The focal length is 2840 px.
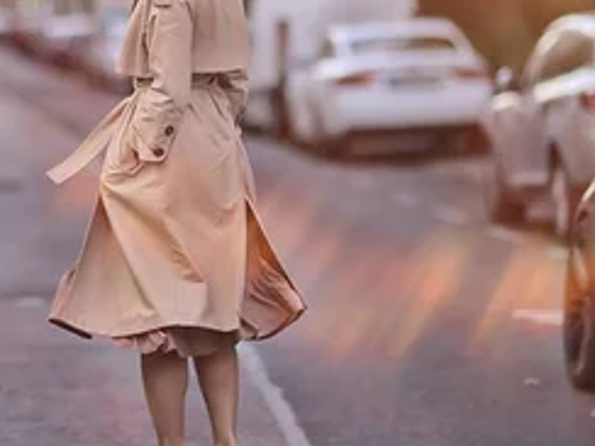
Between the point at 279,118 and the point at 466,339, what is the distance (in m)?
23.2

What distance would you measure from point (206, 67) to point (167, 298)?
2.19 feet

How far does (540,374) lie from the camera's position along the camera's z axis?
1210cm

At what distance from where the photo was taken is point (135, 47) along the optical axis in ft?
26.7

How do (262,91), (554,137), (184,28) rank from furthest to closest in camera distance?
(262,91) → (554,137) → (184,28)

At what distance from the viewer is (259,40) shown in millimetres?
38349

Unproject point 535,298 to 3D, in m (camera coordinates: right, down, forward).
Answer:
(1.28, 0.41, 15.44)

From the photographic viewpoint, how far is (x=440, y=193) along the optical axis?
25.1 metres

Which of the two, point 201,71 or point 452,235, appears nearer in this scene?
point 201,71

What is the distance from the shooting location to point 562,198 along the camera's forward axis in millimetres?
18968

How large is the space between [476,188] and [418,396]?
47.4ft

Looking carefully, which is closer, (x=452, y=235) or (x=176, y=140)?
(x=176, y=140)

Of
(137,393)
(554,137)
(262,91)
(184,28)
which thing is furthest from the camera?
(262,91)

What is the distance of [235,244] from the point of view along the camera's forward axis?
26.4 ft

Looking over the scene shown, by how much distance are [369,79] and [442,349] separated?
1720 cm

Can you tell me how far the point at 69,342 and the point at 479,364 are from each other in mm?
2137

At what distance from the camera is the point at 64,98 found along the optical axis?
5922 centimetres

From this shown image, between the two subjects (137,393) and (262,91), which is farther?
(262,91)

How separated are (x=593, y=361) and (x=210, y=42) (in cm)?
368

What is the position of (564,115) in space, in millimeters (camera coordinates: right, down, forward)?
(1766, -711, 18871)

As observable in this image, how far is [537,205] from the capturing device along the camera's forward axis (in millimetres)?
22995

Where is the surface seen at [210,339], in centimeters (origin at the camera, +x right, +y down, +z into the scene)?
(-25, 33, 813)

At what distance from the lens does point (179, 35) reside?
7.93 meters
